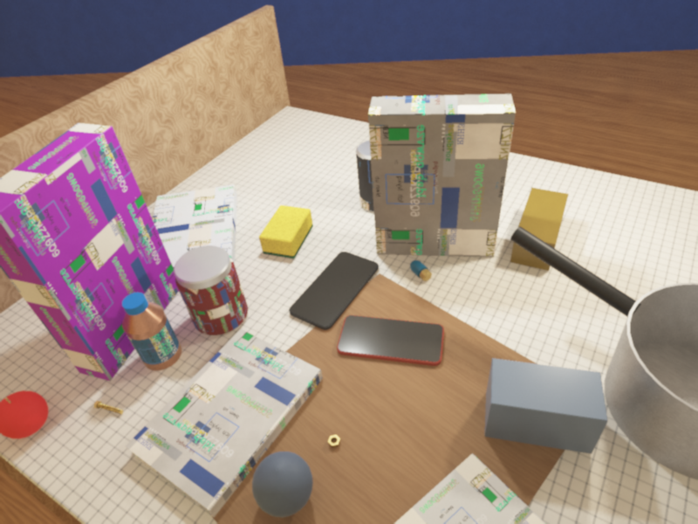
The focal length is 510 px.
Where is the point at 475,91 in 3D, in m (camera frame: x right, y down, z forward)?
(0.668, -0.898, 2.672)

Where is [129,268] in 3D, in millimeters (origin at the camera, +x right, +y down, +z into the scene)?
(-315, 9, 728)

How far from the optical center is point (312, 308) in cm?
78.4

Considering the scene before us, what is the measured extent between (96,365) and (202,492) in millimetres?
254

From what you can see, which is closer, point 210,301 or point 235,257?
point 210,301

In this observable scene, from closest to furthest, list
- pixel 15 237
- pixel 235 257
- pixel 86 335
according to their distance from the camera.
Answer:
pixel 15 237 < pixel 86 335 < pixel 235 257

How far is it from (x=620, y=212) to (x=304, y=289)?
0.58 metres

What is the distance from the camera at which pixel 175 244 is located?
905 mm

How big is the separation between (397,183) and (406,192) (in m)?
0.02

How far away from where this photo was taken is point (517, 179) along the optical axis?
1008mm

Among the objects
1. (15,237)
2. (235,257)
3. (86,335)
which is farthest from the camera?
(235,257)

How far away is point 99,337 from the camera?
27.27 inches

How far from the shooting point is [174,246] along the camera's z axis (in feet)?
2.96

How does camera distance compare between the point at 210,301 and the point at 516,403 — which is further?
the point at 210,301

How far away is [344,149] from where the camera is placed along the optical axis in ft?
3.77

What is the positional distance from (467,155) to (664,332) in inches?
13.99

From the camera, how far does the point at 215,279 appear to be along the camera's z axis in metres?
0.70

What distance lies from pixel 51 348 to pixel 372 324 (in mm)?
497

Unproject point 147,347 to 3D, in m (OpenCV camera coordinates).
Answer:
(-0.276, 0.117, 0.697)

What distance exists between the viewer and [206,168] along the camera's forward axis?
1.14 metres

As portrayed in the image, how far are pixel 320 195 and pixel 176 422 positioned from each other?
534mm

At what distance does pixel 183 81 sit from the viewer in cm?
102.7
